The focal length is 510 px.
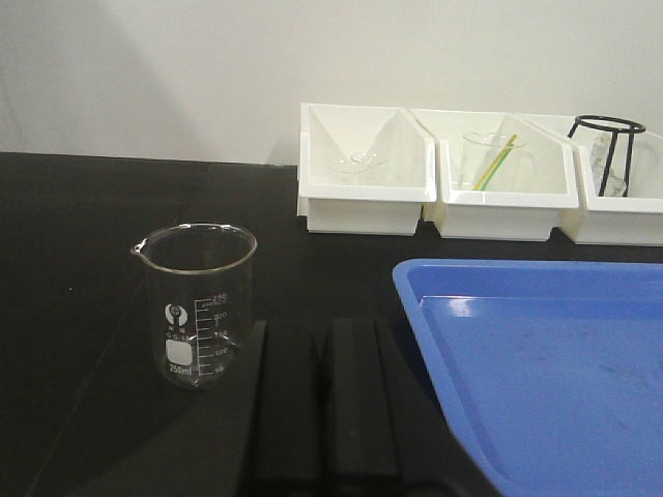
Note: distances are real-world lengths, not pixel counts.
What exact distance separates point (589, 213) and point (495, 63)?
0.31 metres

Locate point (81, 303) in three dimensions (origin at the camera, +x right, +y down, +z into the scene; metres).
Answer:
(-0.201, 0.064, 0.442)

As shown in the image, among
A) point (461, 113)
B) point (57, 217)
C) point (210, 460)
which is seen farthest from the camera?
point (461, 113)

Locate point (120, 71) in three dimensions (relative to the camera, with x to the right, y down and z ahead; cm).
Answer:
(-29.3, -23.9, 77.6)

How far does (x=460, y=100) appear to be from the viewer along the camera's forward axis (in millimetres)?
796

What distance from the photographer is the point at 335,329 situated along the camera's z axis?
0.330ft

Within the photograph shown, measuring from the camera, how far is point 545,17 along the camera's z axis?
746 millimetres

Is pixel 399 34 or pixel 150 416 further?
pixel 399 34

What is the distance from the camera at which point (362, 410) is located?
3.14 inches

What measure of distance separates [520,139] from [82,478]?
0.62 metres

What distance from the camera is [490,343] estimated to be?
0.41 m

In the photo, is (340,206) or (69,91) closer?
(340,206)

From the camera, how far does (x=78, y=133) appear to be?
2.668 ft

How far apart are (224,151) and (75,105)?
23.5cm

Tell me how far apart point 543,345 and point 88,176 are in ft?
2.06

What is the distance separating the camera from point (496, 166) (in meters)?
0.63

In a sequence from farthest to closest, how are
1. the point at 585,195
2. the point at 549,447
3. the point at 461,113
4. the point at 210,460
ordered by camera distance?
the point at 461,113
the point at 585,195
the point at 549,447
the point at 210,460

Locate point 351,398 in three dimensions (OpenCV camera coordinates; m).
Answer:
(0.006, 0.027, 0.082)

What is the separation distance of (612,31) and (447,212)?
0.44 m

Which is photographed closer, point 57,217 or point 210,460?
point 210,460

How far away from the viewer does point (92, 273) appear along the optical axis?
49.0 cm

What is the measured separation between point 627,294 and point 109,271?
493 mm

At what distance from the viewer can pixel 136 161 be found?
81.6cm
